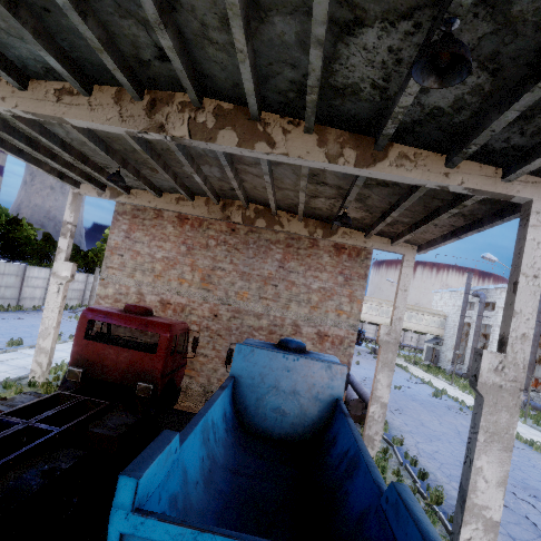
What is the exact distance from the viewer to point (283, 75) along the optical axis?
5578mm

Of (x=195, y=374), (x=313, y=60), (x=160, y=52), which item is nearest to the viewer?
(x=313, y=60)

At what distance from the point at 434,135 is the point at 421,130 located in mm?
241

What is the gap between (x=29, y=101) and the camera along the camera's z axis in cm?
695

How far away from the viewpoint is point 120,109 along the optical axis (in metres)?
6.82

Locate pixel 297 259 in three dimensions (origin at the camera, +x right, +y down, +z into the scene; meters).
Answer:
(1.08, -0.38, 14.15)

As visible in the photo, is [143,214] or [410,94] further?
[143,214]

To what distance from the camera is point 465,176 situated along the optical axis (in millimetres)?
6316

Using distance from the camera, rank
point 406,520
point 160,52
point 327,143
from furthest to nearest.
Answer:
point 327,143, point 160,52, point 406,520

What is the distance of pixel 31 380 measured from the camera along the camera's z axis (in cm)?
1358

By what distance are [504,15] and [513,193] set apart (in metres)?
3.43

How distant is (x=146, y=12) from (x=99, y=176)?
8.42m

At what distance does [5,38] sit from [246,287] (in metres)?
9.92

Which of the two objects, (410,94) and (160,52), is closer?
(410,94)

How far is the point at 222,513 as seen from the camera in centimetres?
503

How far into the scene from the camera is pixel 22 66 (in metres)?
6.67

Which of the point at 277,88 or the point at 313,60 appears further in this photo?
the point at 277,88

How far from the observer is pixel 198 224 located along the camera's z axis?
1452cm

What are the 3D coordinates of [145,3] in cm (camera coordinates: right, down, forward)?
(-152, -321, 448)

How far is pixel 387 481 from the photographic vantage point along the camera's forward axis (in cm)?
1110

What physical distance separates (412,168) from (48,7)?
603cm

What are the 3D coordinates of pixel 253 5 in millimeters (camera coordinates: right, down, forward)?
(-205, -3155, 4416)

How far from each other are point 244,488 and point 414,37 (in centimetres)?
689
